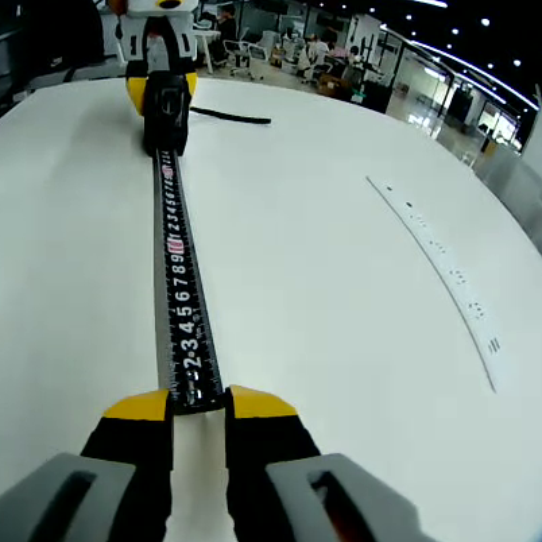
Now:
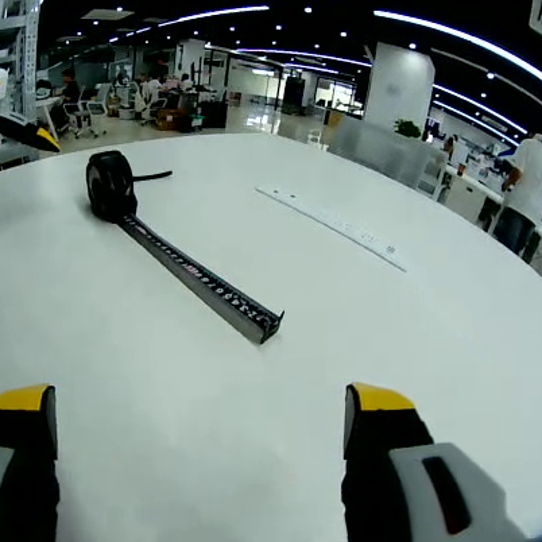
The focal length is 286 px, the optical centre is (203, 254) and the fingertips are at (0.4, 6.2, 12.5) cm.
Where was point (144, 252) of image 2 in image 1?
[151, 199]
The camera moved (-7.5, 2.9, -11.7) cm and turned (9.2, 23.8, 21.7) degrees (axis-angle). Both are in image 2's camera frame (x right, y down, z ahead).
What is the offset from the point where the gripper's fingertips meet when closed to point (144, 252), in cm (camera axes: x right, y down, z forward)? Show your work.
Same point in image 1: (151, 199)
Lens distortion: small
With the camera's turn undone = (151, 199) rotated by (-9.2, -23.8, -21.7) degrees = (2, 292)
Disparity in x = 2 − 144 = -142 px
Pixels from centre = 2 − 203 = -201 px
Depth = (focal length × move right − pixels from centre × move ahead) / disparity = (286 × (-7.5) − (-201) × (-11.7)) / (-142) = (-2145 − 2351.7) / (-142) = -4496.7 / (-142) = 31.7 cm
Right of the camera = (x − centre x) × depth / focal length = (144 − 203) × 31.7 / 286 = -6.5 cm
Down from the camera = (y − centre y) × depth / focal length = (252 − 254) × 31.7 / 286 = -0.2 cm
From the fingertips = (right, down, depth) − fingertips = (-6.5, -0.2, 31.7) − (0.4, 6.2, 12.5) = (-6.9, -6.4, 19.2) cm
Between the fingers? no
